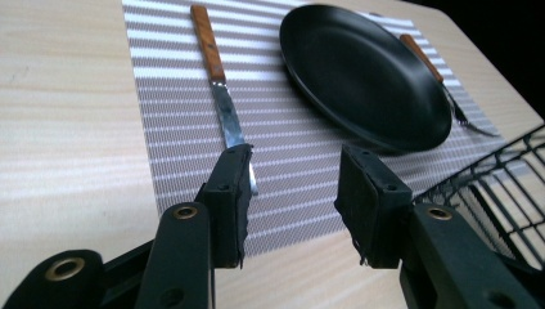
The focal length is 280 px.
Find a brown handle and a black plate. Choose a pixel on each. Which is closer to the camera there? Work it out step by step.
Brown handle: pixel (199, 14), depth ≈ 27.4 cm
Black plate: pixel (361, 76), depth ≈ 32.0 cm
Comparison: 27.4 < 32.0
Answer: brown handle
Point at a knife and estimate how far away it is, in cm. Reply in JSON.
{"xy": [233, 135], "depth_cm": 21.7}
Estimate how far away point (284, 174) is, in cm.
21.9
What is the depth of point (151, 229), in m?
0.164
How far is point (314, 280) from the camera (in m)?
0.183
